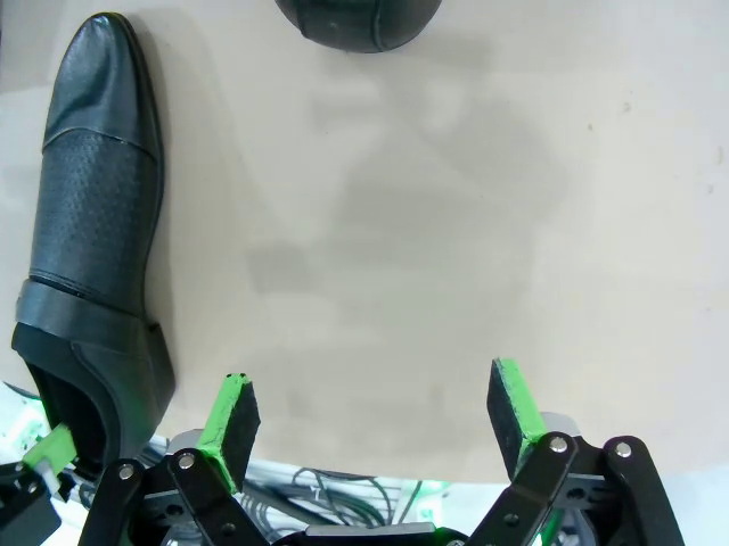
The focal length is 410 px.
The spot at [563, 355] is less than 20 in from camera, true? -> Yes.
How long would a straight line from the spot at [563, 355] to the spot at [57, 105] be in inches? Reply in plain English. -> Close to 13.3 in.
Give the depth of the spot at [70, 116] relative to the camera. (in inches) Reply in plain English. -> Maybe 6.5 in.
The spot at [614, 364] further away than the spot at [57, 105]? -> Yes.
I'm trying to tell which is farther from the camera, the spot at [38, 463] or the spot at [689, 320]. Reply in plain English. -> The spot at [689, 320] is farther.
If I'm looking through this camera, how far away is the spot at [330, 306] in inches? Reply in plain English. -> The depth is 9.4 in.
